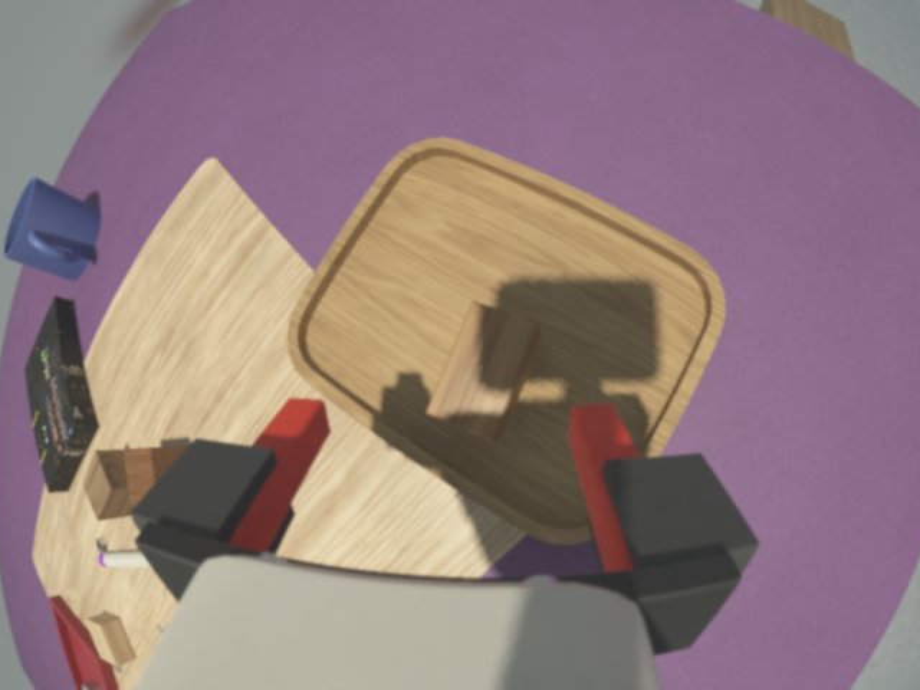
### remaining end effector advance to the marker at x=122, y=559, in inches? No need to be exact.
1 in

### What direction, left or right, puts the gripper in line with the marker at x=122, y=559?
left

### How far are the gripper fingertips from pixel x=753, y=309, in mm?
160 mm

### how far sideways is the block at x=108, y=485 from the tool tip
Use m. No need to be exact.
left: 0.24 m

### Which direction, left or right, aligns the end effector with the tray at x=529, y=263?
right

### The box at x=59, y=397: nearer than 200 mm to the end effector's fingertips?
no

